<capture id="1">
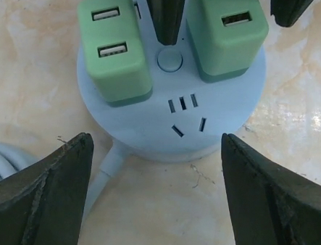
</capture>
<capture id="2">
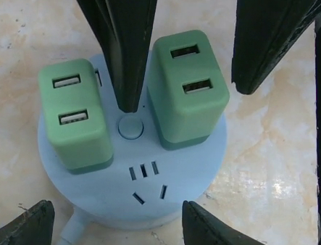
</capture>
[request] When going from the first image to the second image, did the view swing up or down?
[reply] Up.
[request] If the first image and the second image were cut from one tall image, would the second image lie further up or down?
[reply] Up.
